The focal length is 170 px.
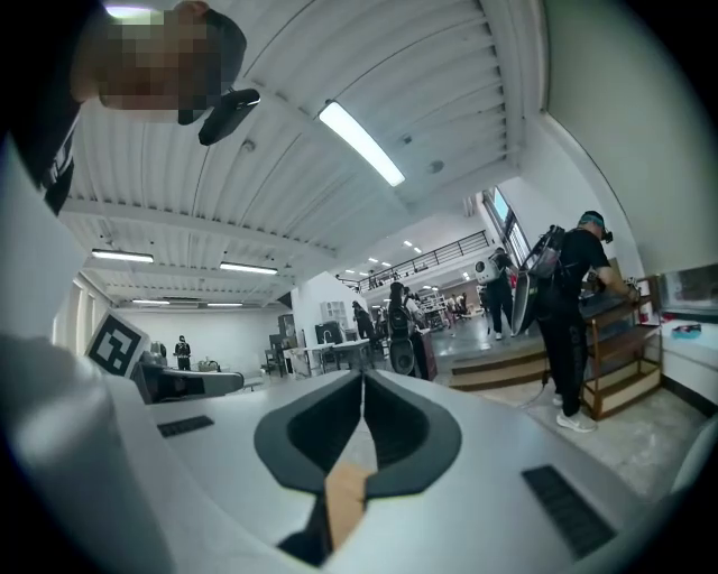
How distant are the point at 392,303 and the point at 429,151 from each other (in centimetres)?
197.8

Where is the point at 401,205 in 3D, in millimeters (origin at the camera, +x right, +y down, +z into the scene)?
(607, -1289, 2441)

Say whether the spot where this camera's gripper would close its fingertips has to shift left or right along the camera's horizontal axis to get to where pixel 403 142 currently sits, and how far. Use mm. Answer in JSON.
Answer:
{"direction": "right", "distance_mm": 470}

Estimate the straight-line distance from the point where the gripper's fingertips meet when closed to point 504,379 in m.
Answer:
2.215

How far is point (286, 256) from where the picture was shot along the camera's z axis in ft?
11.384

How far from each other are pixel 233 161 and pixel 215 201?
2.200ft

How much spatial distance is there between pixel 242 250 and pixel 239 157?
1987mm

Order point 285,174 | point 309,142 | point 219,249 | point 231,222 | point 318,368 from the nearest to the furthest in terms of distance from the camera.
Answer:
point 309,142
point 285,174
point 231,222
point 219,249
point 318,368

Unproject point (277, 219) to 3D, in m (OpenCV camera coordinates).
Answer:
(-1.281, -1.064, 2.331)

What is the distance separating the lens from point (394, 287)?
7.215 feet

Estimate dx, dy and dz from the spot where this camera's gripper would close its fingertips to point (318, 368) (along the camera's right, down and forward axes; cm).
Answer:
(-110.4, 196.8, 391.8)

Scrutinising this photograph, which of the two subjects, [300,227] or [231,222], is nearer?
[231,222]

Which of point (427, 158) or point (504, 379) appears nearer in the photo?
point (504, 379)

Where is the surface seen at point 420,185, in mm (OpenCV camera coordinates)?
(878, -1560, 2258)

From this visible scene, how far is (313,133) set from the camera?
126.3cm

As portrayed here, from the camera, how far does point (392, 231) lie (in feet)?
9.861

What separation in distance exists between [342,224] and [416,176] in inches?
57.04

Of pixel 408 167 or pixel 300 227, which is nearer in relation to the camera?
pixel 408 167

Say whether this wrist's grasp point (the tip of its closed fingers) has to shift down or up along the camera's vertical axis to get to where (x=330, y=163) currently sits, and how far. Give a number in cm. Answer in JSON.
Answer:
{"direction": "up", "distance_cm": 147.8}

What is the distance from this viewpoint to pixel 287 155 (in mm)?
1413

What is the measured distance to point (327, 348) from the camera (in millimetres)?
3705

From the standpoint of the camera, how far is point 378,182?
2.049 metres

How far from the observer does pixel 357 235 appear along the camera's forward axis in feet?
11.076

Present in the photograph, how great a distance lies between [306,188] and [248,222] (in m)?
1.078

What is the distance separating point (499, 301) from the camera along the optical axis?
7.213ft

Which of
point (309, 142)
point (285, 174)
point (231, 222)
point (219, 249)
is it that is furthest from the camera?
point (219, 249)

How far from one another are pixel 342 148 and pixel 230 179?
4.266 feet
